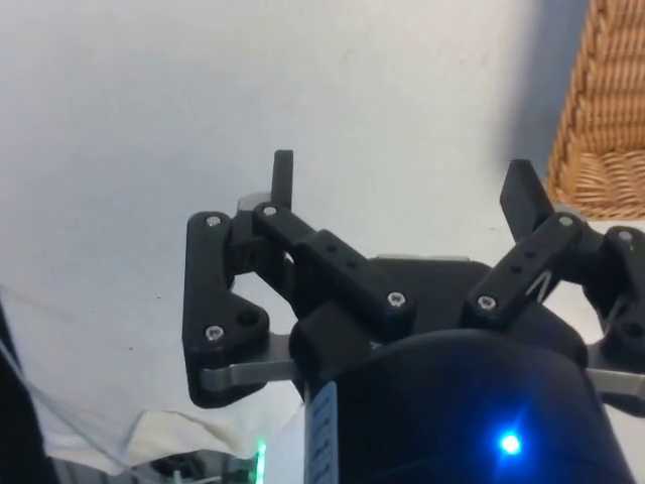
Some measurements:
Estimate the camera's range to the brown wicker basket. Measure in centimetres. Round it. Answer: approximately 47cm
